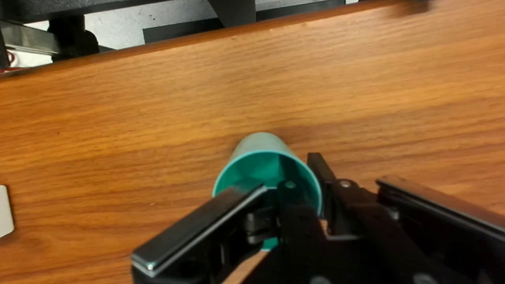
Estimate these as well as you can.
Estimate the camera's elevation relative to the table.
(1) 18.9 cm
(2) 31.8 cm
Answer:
1
